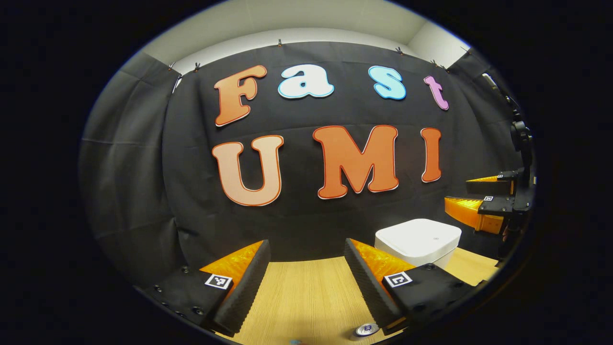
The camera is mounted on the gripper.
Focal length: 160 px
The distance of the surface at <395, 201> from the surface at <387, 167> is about 169 millimeters.
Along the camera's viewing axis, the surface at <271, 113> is 524 millimeters out.
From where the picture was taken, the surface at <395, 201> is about 553 millimeters away.
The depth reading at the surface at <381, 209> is 554 millimeters.
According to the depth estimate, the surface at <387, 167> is 536 millimeters from the camera.
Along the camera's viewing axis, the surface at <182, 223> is 480 millimeters out.
